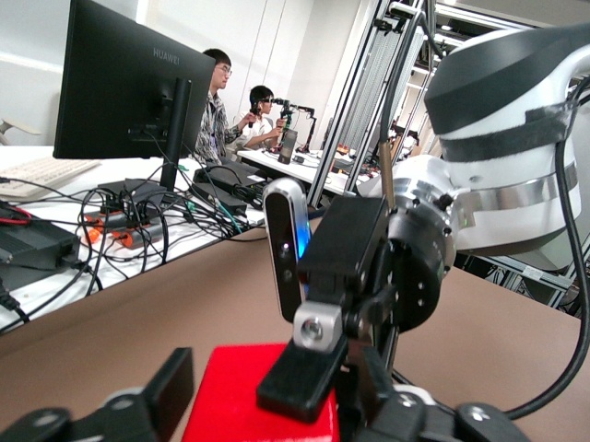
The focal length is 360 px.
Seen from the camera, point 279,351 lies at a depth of 15.5 centimeters.
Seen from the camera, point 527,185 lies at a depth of 25.9 centimeters.
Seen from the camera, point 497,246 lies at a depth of 29.2 centimeters.
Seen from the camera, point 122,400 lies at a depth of 11.2 centimeters.
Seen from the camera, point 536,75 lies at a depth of 23.3 centimeters.
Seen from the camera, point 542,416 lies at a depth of 62.2 centimeters.
